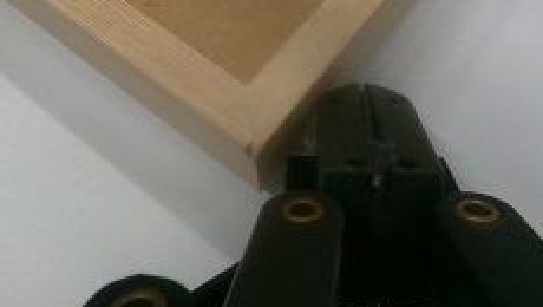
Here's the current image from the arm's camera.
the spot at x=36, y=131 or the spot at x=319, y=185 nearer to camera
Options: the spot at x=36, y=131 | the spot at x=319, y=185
the spot at x=319, y=185
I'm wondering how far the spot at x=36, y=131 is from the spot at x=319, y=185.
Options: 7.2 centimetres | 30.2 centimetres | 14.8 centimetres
7.2 centimetres
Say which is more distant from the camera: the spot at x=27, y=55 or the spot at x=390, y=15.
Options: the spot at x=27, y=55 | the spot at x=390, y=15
the spot at x=27, y=55
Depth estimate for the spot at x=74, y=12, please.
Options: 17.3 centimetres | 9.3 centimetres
9.3 centimetres
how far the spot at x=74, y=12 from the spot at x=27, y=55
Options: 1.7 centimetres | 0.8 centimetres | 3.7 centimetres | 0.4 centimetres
3.7 centimetres
